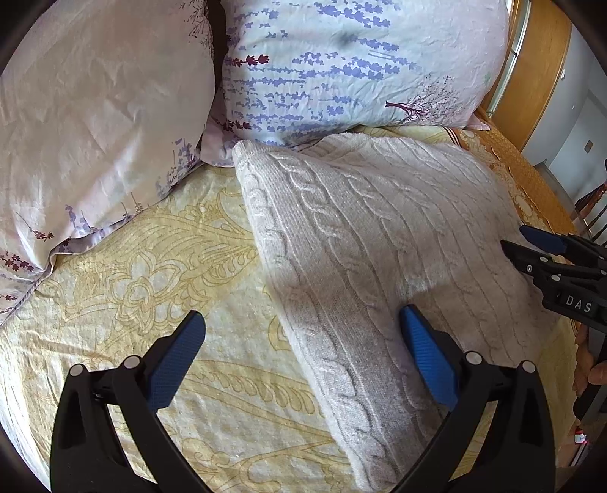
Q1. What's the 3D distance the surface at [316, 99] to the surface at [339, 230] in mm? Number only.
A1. 130

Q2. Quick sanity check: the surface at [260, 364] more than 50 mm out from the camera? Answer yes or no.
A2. Yes

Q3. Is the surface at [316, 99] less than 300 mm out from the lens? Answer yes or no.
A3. Yes

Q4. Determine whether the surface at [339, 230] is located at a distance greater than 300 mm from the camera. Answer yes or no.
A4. No

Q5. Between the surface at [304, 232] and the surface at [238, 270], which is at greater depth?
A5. surface at [238, 270]

